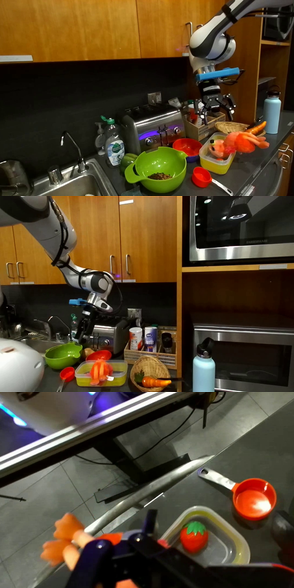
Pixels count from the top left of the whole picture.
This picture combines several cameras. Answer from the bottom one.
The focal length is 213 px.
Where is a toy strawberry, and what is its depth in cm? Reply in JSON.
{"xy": [193, 538], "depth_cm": 31.4}
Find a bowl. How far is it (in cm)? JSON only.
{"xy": [244, 544], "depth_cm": 28.5}
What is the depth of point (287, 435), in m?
0.38
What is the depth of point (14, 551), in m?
1.29
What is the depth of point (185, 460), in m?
1.22
